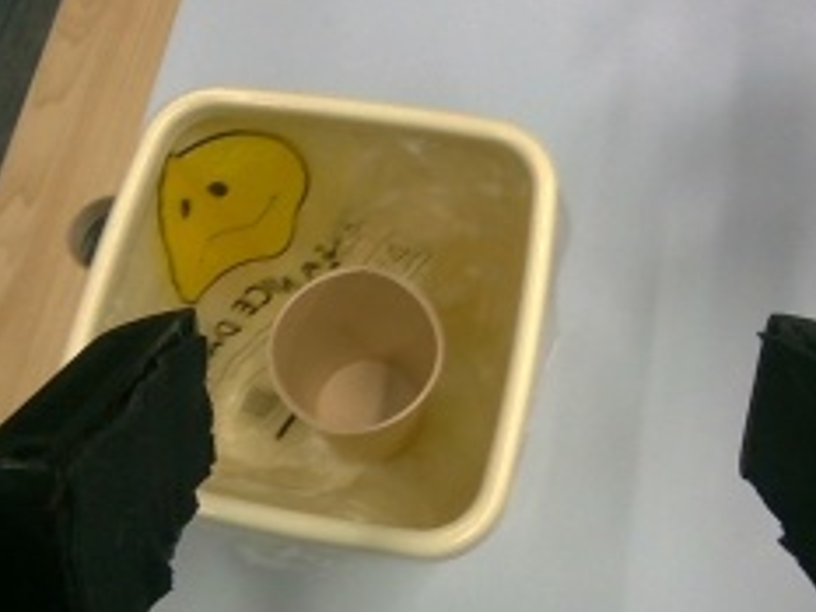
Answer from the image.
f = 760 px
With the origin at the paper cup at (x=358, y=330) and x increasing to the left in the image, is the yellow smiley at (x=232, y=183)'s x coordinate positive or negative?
Positive.

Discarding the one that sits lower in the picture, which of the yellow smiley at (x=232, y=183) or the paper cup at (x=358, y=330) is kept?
The yellow smiley.

